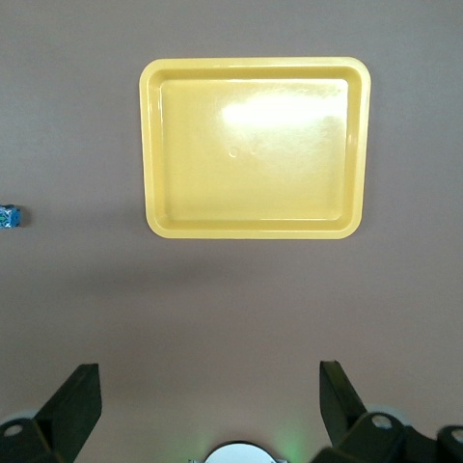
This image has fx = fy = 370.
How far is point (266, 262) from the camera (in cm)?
61.9
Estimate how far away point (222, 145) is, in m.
0.58
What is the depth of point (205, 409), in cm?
68.7
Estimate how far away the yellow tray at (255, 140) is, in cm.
55.0
